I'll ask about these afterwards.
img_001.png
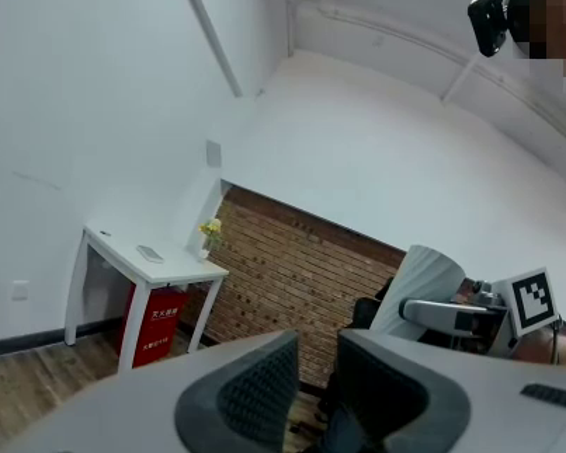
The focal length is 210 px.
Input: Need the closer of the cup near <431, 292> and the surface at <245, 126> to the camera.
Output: The cup near <431, 292>.
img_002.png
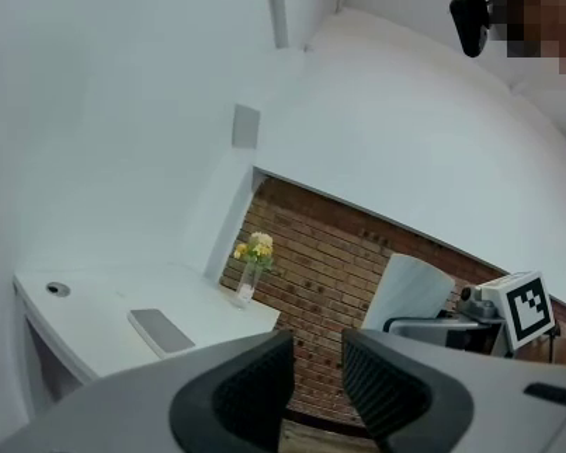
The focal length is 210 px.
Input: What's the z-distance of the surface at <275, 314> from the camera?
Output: Estimated at 0.96 meters.
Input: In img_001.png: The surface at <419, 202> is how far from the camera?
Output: It's 1.48 meters away.
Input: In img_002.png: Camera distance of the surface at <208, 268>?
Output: Looks like 1.12 meters.
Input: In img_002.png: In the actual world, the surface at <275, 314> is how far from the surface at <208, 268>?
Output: About 0.44 meters.
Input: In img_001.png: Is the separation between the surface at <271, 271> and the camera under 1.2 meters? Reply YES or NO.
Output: NO
